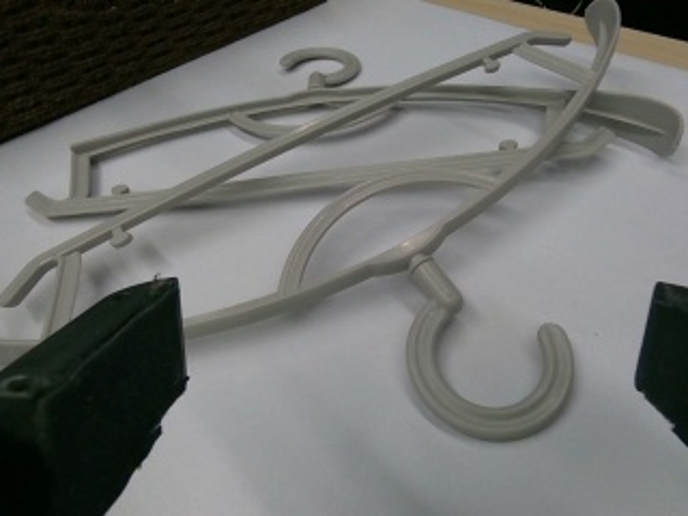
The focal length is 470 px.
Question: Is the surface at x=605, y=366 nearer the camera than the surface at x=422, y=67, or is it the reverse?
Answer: the surface at x=605, y=366

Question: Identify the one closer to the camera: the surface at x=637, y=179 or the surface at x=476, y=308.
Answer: the surface at x=476, y=308

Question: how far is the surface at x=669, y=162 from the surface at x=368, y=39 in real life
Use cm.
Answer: 26.0 centimetres

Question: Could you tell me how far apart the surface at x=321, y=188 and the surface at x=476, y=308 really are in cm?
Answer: 11.4 centimetres

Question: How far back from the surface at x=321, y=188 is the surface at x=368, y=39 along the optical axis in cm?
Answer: 13.6 centimetres

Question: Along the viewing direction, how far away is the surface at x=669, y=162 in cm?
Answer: 26.1 centimetres

